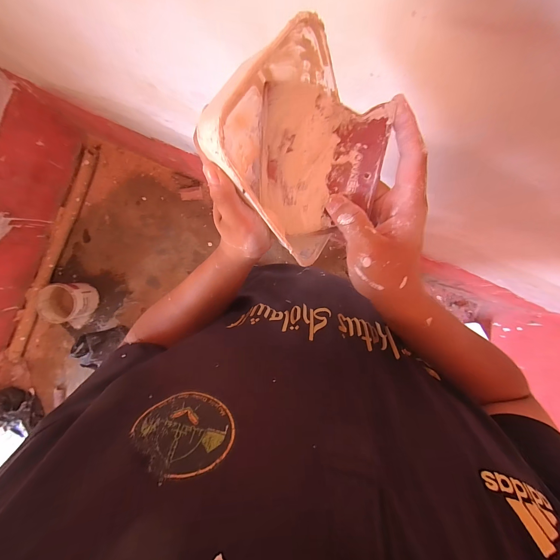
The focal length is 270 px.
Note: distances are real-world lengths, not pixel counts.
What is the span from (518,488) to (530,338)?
145.0cm

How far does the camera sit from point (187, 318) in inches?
13.18

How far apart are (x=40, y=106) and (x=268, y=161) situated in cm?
142.5

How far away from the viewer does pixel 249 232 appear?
0.248 meters

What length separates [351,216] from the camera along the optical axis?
0.709 ft

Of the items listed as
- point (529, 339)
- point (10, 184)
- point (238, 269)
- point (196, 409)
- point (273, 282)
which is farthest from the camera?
point (529, 339)

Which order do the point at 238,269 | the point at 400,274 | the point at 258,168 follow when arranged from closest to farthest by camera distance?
the point at 400,274 < the point at 258,168 < the point at 238,269

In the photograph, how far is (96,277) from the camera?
1.444 metres

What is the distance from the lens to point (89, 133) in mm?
1348

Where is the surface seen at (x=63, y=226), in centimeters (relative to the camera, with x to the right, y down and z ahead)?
(-108.2, -27.0, 134.2)

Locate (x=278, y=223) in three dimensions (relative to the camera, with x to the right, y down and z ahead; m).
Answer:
(-0.001, -0.056, 0.265)

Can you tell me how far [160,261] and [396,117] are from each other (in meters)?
1.486

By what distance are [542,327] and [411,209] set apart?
144.7 cm

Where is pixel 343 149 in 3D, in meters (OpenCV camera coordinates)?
(0.052, -0.107, 0.221)

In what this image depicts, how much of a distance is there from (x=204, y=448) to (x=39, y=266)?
1676mm

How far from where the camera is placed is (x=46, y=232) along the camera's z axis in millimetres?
1337

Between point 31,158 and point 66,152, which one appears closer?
point 31,158

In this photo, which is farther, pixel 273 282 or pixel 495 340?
pixel 495 340

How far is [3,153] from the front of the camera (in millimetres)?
1043

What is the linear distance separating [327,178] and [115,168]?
1.492m

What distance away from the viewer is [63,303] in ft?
4.316

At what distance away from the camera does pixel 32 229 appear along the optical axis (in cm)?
126.3

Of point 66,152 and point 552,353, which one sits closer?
point 552,353
